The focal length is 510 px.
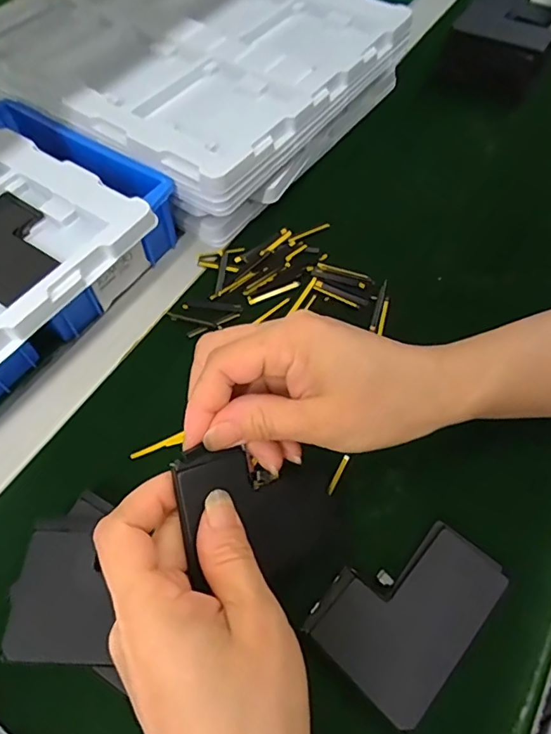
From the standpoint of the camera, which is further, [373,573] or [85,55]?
[85,55]

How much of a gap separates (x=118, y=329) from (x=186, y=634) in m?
0.24

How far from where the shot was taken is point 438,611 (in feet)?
0.85

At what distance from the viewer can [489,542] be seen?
28.6cm

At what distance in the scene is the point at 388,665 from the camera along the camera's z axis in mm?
250

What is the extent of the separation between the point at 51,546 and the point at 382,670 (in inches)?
7.04

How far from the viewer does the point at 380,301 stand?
368mm

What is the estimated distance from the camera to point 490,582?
0.873 feet

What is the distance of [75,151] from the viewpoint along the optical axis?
0.40m

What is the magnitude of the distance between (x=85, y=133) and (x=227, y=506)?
319 millimetres

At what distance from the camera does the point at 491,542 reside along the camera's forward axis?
0.28 meters

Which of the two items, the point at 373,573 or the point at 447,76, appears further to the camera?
the point at 447,76

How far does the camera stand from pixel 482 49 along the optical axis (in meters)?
0.46

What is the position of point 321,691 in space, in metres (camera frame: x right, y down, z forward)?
(0.021, 0.152, 0.247)

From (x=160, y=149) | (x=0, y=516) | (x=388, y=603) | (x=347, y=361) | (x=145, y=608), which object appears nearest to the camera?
(x=145, y=608)

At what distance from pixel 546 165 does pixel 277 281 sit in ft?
0.84

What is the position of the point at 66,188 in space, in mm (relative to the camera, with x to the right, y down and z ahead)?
(-143, -122, 339)

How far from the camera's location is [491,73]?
468mm

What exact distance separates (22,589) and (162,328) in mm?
180

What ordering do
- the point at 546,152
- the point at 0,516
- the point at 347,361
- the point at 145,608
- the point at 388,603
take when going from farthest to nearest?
the point at 546,152 → the point at 0,516 → the point at 388,603 → the point at 347,361 → the point at 145,608

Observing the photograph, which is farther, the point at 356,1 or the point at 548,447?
the point at 356,1

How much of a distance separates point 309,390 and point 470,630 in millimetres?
147

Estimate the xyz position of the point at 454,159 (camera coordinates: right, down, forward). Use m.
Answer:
(0.160, -0.186, 0.445)
